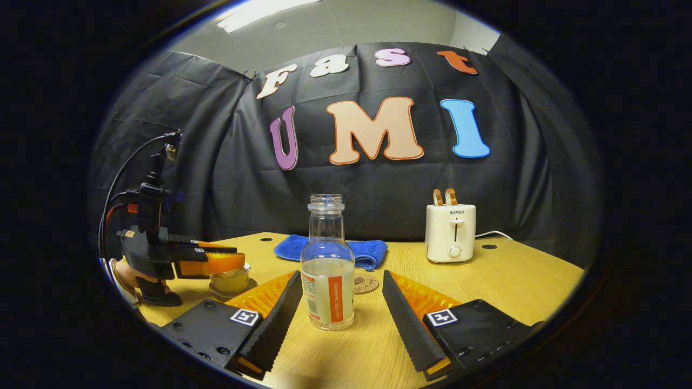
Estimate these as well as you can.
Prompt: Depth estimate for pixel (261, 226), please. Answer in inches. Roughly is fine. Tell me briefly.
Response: It's about 33 in away.

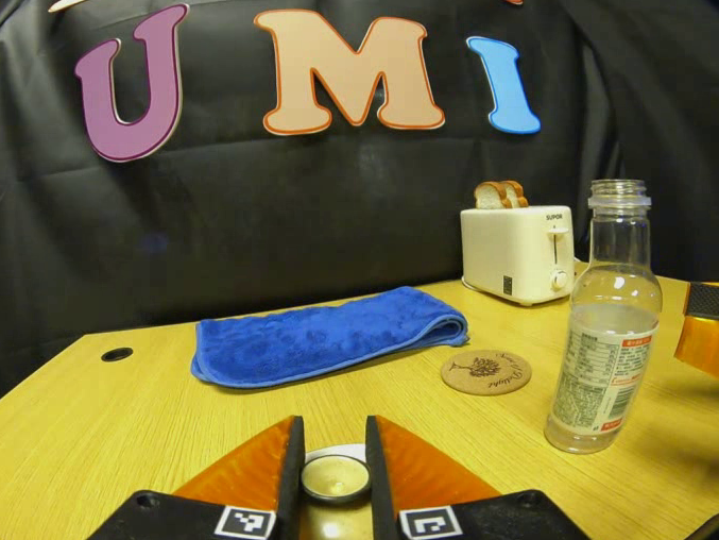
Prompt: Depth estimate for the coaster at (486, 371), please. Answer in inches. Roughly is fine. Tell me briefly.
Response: It's about 12 in away.

